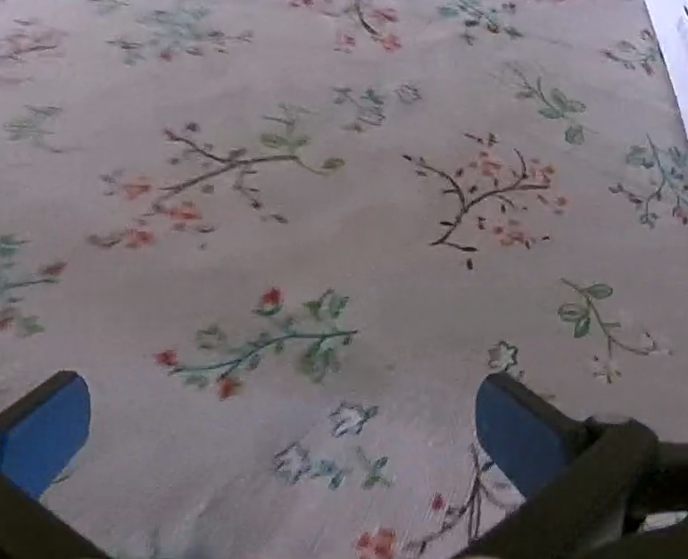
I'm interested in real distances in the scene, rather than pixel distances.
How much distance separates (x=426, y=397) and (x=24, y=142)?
154 millimetres

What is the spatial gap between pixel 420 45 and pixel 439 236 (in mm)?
89

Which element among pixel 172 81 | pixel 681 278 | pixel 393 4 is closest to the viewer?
pixel 681 278

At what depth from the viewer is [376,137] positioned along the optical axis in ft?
0.703

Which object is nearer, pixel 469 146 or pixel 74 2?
pixel 469 146

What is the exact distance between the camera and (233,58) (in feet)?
0.761

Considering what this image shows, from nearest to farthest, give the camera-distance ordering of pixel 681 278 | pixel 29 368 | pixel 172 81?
pixel 29 368 → pixel 681 278 → pixel 172 81

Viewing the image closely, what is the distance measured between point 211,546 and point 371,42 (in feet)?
0.605

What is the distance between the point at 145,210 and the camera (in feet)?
0.631

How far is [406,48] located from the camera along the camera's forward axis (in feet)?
0.787

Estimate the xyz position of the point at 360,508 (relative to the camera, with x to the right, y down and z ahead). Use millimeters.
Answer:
(5, 54, 152)

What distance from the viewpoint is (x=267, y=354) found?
0.561 ft

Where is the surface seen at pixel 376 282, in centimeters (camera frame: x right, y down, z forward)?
(0.9, 0.1, 18.5)

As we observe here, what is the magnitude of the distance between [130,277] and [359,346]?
0.066 metres

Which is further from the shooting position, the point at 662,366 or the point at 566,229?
the point at 566,229

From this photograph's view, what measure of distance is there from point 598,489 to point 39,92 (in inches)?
8.74

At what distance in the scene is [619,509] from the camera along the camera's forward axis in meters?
0.075

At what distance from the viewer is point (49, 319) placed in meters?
0.170

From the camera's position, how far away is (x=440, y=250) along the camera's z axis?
0.192 meters

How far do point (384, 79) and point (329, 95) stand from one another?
0.86 inches

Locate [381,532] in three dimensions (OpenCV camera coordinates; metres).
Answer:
(0.010, 0.060, 0.150)

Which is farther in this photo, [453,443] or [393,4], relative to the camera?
[393,4]

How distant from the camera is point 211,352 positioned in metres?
0.170
